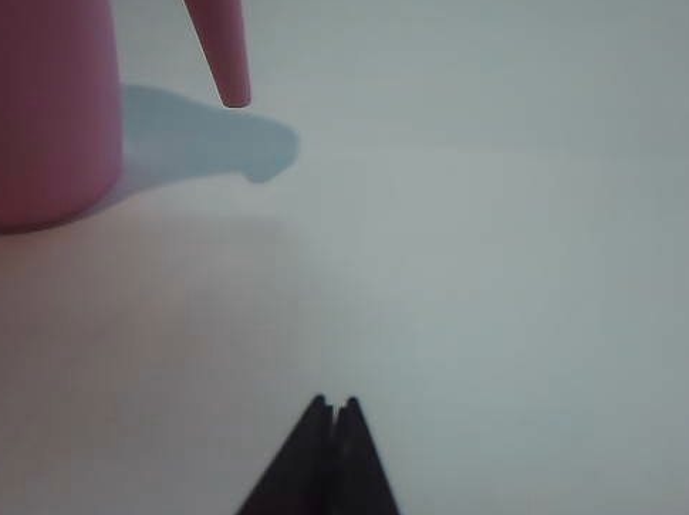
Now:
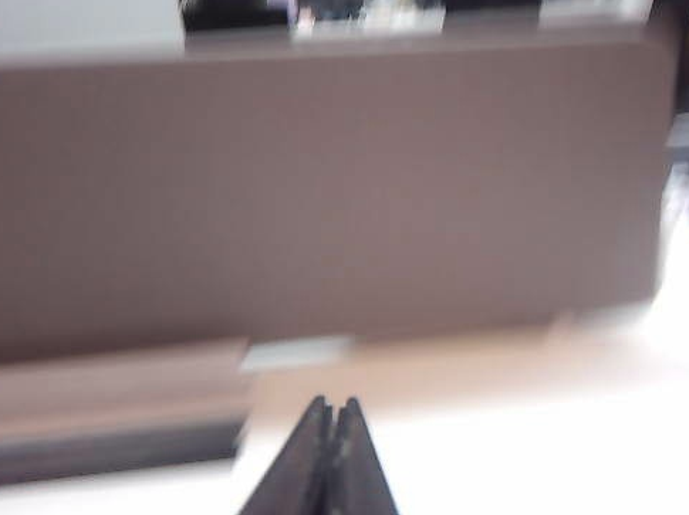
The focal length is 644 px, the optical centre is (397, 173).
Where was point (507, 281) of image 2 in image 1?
out of view
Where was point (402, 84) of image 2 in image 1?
out of view
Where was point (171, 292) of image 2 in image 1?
out of view
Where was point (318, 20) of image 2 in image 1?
out of view
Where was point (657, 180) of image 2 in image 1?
out of view
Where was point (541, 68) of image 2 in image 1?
out of view
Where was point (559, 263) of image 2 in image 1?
out of view
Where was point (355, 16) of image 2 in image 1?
out of view
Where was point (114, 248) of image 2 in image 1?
out of view
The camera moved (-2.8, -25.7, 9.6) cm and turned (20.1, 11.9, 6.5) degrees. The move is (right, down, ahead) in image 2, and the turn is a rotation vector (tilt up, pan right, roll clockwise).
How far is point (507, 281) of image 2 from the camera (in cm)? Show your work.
In image 1: out of view, so can't triangulate
Depth by eye ≈ 66.1 cm
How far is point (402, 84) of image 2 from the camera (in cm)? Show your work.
In image 1: out of view, so can't triangulate
Depth by eye ≈ 56.2 cm
